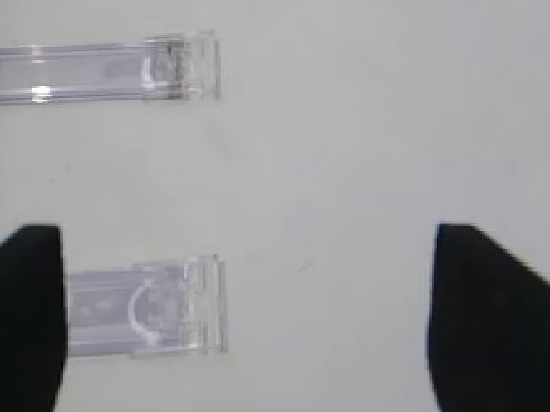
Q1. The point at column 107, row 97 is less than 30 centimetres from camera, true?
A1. no

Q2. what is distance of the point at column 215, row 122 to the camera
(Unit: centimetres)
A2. about 36.2 centimetres

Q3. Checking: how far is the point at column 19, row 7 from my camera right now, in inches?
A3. about 15.4 inches

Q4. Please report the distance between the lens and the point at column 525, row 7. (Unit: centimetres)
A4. about 40.9 centimetres

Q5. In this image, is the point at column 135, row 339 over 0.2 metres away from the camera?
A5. yes

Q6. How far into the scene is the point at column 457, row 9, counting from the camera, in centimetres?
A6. about 40.6 centimetres

